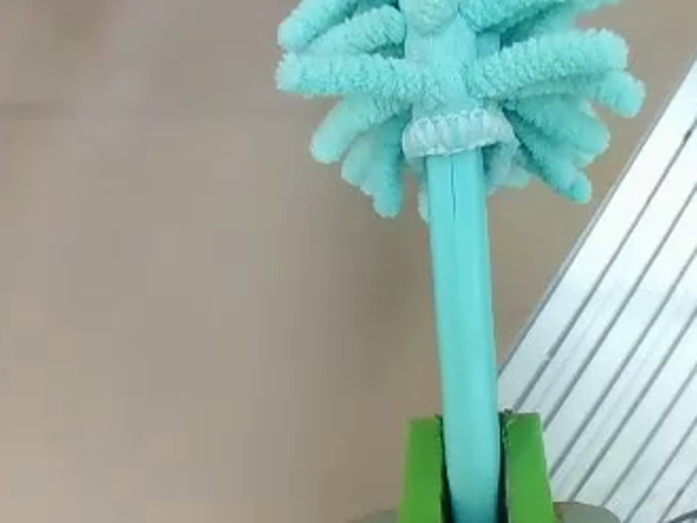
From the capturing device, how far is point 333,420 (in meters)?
0.474

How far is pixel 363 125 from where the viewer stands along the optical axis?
4.88 inches

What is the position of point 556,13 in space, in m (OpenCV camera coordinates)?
(0.033, -0.040, 0.116)

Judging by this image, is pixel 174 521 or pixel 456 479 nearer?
pixel 456 479

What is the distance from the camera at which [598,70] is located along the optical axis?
0.113m

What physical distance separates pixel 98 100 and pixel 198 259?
11.5 cm

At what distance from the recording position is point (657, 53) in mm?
436

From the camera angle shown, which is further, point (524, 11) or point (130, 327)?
point (130, 327)

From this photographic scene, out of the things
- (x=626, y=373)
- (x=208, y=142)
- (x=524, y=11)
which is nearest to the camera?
(x=524, y=11)

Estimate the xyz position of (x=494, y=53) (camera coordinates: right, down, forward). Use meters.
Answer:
(0.022, -0.032, 0.115)

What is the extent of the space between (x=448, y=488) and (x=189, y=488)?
0.394 metres

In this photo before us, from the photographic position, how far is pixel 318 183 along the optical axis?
45.2 centimetres

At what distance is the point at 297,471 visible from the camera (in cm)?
48.0

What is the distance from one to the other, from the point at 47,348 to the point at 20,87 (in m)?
0.165

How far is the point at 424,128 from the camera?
4.58 inches

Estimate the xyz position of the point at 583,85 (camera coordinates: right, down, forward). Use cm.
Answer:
(3.7, -2.8, 11.7)

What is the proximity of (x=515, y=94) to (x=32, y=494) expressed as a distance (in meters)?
0.482

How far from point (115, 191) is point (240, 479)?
197 millimetres

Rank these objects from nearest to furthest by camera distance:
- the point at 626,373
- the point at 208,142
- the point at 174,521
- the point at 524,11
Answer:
the point at 524,11 → the point at 208,142 → the point at 174,521 → the point at 626,373

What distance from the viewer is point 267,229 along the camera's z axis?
45.7cm

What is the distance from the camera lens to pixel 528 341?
0.611 metres

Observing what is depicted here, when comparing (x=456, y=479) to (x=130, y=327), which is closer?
(x=456, y=479)

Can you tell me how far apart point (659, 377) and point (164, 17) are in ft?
1.577
